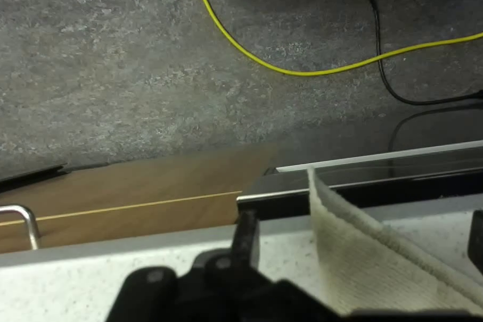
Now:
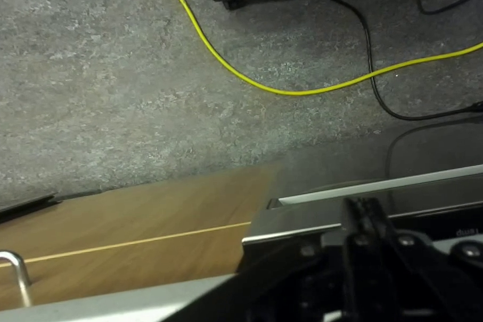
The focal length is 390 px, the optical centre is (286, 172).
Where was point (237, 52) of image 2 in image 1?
[246, 30]
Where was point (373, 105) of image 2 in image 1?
[379, 88]
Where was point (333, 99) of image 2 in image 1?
[340, 81]
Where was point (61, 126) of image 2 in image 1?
[71, 99]
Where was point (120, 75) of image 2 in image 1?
[129, 50]
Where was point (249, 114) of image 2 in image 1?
[256, 93]
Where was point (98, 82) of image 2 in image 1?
[108, 56]
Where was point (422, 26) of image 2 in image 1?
[432, 9]
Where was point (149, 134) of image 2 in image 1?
[157, 110]
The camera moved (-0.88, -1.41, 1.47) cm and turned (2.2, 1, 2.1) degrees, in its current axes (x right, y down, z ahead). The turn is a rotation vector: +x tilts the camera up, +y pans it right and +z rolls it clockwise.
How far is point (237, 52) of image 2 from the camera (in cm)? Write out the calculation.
Match in image 1: (246, 30)
Lens distortion: small
With the camera's turn undone = (246, 30) rotated by (-2.2, -1, -2.1) degrees = (235, 48)
Shift in y = 48 - 52 = -4 px, too small to triangulate
Estimated depth ≈ 104.0 cm
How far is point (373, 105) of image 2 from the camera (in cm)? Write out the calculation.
Match in image 1: (379, 88)
Lens distortion: small
With the camera's turn undone = (379, 88) rotated by (-2.2, -1, -2.1) degrees = (368, 101)
Shift in x = 368 - 373 = -5 px, too small to triangulate
Estimated depth ≈ 103.3 cm
